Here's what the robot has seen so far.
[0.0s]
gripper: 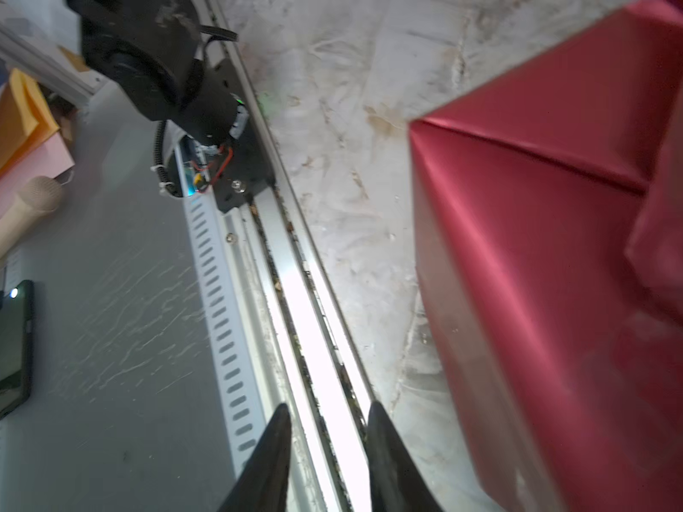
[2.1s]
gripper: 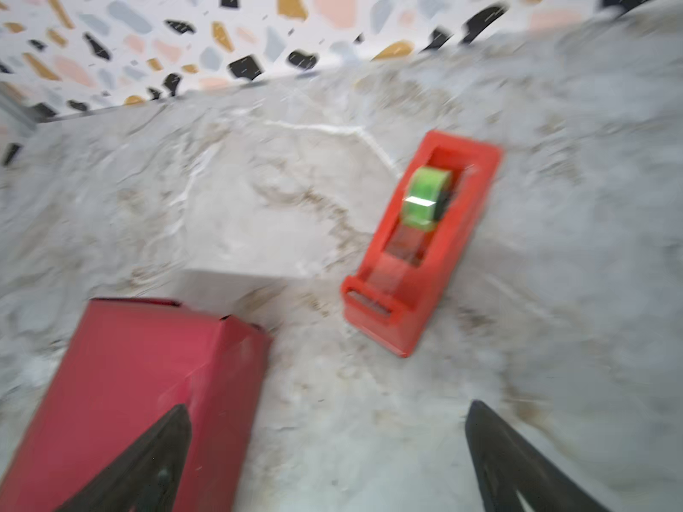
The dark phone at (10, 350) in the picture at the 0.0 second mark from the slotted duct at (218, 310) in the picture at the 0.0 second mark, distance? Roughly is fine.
36 centimetres
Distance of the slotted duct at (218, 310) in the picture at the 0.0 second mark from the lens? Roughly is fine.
27 centimetres
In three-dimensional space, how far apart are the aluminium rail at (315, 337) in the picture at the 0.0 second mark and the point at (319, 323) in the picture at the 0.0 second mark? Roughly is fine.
1 centimetre
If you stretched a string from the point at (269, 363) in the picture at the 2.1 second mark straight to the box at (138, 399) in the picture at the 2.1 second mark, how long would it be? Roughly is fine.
10 centimetres
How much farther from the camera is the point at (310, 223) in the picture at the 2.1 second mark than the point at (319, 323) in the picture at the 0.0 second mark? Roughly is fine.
7 centimetres
